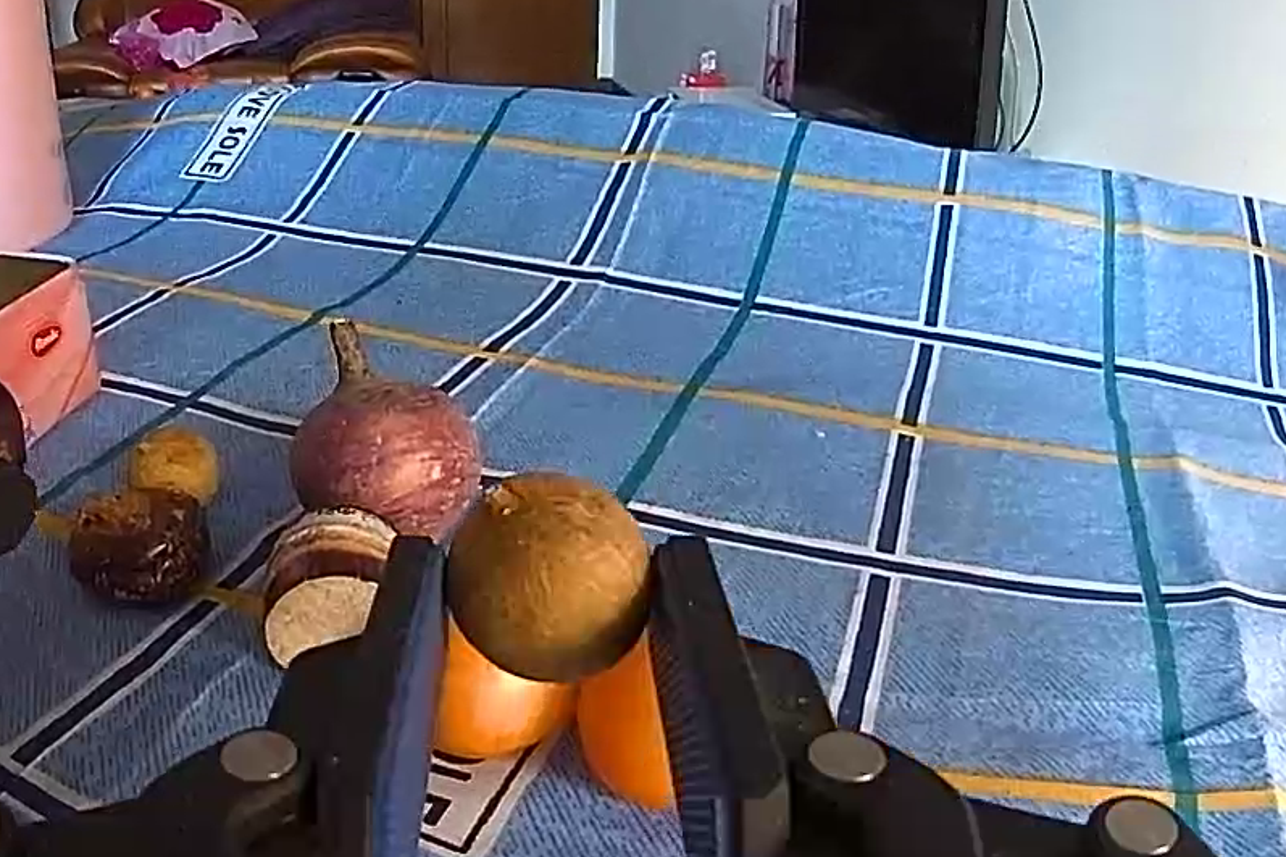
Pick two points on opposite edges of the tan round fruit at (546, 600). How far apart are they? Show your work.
Actual size ≈ 2.5 cm
Edges: (546, 473), (546, 681)
Size in pixels = 681 - 473 = 208 px
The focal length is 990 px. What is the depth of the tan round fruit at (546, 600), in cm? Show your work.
Depth = focal length · actual size / size in pixels = 990 · 2.5 / 208 = 11.9 cm
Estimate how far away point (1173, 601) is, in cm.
22.2
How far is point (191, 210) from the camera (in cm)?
52.2
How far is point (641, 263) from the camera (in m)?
0.44
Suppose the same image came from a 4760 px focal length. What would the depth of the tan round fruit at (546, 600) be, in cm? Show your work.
Depth = focal length · actual size / size in pixels = 4760 · 2.5 / 208 = 57.2 cm
